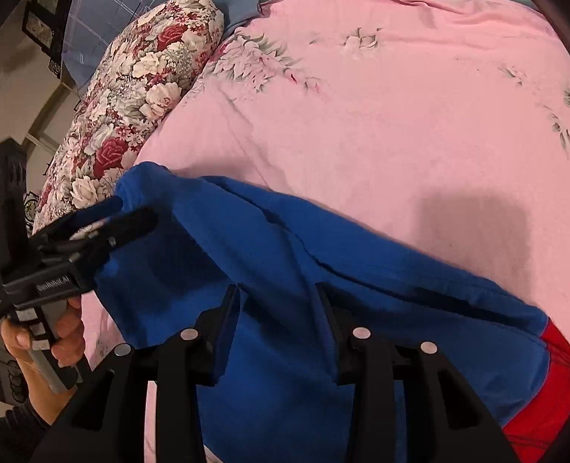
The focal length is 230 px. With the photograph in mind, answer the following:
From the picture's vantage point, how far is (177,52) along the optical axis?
309mm

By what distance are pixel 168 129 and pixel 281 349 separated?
379 millimetres

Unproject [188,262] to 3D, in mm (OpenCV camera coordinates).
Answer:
(-73, 24, 161)

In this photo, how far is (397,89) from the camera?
0.507ft

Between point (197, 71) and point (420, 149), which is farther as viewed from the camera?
point (197, 71)

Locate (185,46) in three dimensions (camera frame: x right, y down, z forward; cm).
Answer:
(-19.3, -36.8, 31.2)

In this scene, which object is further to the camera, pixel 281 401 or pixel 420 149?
pixel 420 149

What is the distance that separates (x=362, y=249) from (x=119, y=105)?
0.450 metres

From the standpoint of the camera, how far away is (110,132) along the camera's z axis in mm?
293

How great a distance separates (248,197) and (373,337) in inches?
5.19

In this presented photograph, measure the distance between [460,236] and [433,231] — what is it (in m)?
0.018

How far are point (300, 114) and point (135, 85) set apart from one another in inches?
13.88

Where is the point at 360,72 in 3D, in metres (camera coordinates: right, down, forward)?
(0.076, -0.157, 0.178)

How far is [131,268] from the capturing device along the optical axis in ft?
0.556

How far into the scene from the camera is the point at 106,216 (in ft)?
0.585

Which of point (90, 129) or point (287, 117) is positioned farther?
point (90, 129)

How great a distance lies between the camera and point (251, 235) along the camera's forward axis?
143 millimetres

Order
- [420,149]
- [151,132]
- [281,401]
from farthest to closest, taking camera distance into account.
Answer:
[151,132]
[420,149]
[281,401]

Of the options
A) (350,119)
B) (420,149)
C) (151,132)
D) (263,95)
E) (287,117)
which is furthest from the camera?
(151,132)

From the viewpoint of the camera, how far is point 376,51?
0.175 meters

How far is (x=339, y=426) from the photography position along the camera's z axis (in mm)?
90

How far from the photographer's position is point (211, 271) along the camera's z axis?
0.154 m

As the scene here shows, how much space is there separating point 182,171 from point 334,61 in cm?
22.2
